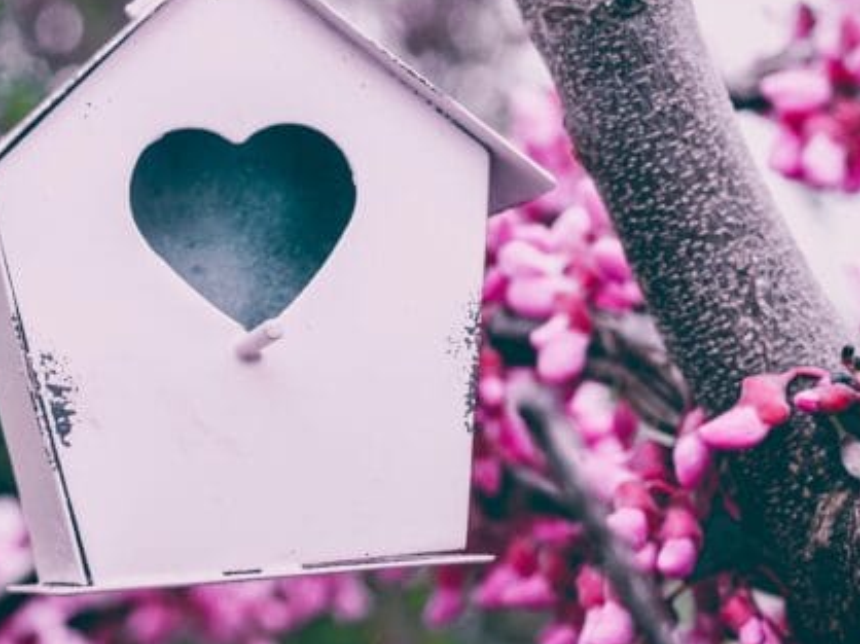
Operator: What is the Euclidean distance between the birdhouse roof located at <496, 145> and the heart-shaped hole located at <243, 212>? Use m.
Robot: about 0.047 metres
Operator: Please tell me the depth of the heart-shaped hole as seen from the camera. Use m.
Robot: about 0.295 metres
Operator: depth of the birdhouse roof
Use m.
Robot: about 0.276 metres
